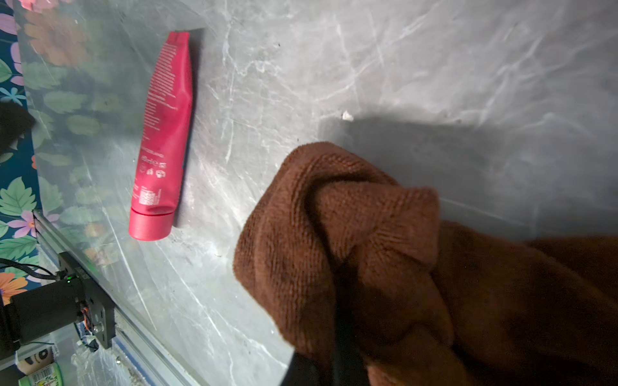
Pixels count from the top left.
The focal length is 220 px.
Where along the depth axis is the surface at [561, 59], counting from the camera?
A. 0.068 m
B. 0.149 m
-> A.
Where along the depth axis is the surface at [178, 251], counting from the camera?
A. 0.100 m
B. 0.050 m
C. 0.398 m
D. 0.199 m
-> D.
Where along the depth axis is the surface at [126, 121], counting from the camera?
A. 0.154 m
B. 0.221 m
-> B.
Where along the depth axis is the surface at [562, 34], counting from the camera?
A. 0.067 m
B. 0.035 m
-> A.
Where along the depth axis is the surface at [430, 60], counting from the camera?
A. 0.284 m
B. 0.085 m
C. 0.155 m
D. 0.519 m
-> B.
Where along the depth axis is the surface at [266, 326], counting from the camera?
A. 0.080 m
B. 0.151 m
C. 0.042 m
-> B.
